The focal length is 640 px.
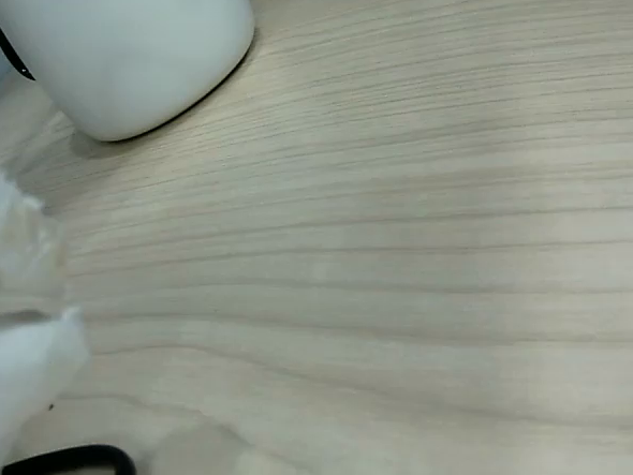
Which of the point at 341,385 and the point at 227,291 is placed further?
the point at 227,291

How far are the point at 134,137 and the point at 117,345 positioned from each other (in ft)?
0.34

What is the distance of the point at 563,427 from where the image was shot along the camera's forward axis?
0.08 m

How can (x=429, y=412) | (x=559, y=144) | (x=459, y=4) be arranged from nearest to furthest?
1. (x=429, y=412)
2. (x=559, y=144)
3. (x=459, y=4)

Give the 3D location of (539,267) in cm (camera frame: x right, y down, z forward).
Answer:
(3.6, 0.5, 10.0)

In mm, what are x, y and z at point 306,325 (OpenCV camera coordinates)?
(-2, 16, 115)

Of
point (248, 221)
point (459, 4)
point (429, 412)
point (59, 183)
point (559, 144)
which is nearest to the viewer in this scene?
point (429, 412)

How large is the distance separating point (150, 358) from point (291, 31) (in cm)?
14.0

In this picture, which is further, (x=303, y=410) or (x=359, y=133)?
(x=359, y=133)

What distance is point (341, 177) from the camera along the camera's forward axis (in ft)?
0.47

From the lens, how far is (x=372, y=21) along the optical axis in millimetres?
197

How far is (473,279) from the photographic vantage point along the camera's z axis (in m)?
0.10

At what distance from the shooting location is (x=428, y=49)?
0.548 ft

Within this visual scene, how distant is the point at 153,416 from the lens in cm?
11.6

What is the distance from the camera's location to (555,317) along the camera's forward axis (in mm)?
92

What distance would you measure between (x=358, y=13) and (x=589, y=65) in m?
0.10

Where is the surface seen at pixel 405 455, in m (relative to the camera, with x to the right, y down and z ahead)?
(0.013, 0.031, 0.087)

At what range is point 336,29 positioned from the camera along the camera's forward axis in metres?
0.20

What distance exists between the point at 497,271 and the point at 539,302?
0.01 m

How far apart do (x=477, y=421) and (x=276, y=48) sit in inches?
6.42

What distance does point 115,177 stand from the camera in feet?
0.66

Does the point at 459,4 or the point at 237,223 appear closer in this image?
the point at 237,223

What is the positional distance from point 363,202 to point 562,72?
0.06 m
